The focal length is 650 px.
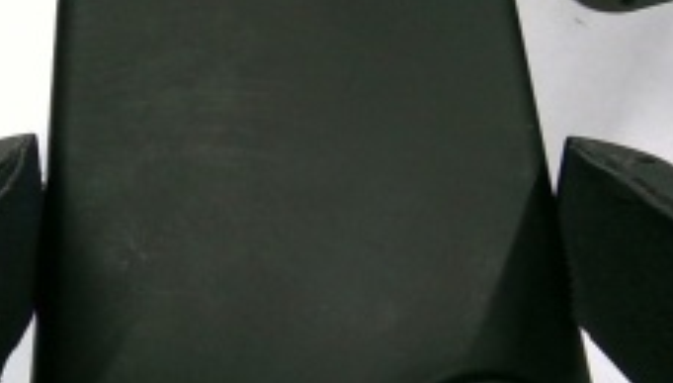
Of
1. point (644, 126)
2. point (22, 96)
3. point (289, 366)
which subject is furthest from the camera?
point (644, 126)

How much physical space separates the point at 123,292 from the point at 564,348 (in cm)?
5.8

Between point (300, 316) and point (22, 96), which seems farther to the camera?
point (22, 96)

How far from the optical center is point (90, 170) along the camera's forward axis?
8.6 cm

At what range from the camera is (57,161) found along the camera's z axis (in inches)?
3.39

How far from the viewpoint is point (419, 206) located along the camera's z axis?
0.089 meters

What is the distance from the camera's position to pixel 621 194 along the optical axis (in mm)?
79

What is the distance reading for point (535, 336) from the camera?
0.087m

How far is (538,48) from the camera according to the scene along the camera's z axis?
0.264 metres

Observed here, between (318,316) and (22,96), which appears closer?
(318,316)

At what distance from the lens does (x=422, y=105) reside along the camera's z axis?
94 mm

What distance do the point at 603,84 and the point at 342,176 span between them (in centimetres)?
20.6

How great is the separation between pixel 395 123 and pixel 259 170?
0.020 m

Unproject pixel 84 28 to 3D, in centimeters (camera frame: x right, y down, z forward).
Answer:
(-3.8, -2.4, 9.2)

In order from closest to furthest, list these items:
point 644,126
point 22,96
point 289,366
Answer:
1. point 289,366
2. point 22,96
3. point 644,126

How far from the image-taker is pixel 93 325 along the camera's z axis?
3.14 inches

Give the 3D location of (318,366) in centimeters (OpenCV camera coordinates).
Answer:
(-0.2, 2.2, 8.2)

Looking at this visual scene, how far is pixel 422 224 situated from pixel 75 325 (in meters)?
0.047

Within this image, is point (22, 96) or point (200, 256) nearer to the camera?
point (200, 256)

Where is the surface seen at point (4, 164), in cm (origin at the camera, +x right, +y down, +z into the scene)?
(-4.3, -0.3, 7.9)

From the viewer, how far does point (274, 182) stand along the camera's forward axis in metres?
0.088

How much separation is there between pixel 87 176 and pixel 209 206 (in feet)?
0.057

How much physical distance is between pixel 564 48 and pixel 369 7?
7.52 inches
